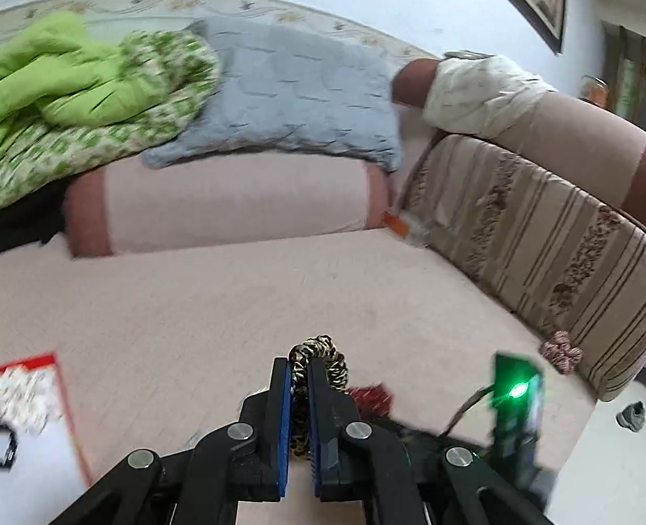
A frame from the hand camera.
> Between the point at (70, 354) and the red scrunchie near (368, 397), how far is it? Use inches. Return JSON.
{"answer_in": 14.8}
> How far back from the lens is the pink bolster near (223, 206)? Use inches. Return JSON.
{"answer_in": 25.4}
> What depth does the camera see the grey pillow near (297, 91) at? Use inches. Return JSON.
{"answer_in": 27.0}
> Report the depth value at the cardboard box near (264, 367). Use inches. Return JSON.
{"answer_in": null}
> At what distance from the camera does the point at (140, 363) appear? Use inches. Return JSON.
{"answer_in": 13.6}
